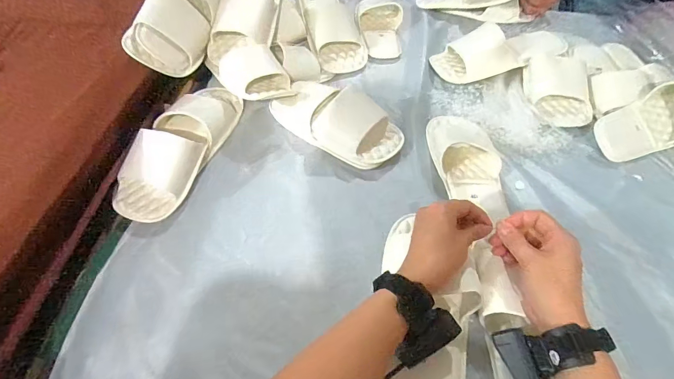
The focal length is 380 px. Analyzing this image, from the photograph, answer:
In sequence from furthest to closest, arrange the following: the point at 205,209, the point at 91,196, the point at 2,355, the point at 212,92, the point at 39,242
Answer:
the point at 212,92
the point at 205,209
the point at 91,196
the point at 39,242
the point at 2,355

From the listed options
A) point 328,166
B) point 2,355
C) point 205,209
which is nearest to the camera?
point 2,355

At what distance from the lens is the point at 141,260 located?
18.04 inches

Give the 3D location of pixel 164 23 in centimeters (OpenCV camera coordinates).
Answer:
(-26.8, -25.8, 58.6)

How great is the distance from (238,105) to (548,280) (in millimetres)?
519

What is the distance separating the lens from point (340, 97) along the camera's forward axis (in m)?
0.58

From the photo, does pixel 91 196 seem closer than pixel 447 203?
No

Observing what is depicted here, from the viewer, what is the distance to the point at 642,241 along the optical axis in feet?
1.74

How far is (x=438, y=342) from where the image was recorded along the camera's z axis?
388 millimetres

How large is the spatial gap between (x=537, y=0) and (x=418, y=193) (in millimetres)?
661

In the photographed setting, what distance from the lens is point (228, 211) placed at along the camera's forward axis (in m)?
0.53

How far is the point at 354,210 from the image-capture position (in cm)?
53.5

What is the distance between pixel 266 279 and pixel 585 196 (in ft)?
1.61

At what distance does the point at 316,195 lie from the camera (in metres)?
0.56

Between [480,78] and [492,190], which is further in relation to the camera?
[480,78]

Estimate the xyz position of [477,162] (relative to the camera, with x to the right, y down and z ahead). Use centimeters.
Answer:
(21.9, -4.2, 58.8)

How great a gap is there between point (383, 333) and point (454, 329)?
91 mm

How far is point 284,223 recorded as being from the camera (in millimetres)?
527

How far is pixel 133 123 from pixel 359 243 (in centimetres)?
36.6

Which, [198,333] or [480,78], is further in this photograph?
[480,78]

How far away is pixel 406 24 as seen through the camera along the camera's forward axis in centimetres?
82.7

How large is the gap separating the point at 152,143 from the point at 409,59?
0.51 metres

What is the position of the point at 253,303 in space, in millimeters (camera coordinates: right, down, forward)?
(-101, 138, 455)
